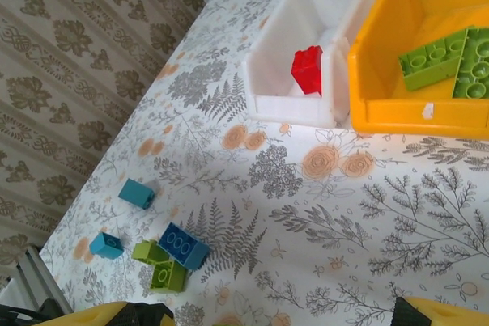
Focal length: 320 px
In the camera's view, should the gripper head right or left to get from the blue brick at 182,246 to the red lego at 304,68? -> right
If the picture loses rows of pixels from its bottom, does the red lego at 304,68 outlast the blue brick at 182,246? -> yes
If the photo were rotated 90 degrees clockwise, which would be further right: the blue brick at 182,246 or the red lego at 304,68? -> the red lego
Would pushing the blue brick at 182,246 toward the gripper mean moving it rightward in the camera's view? -> yes
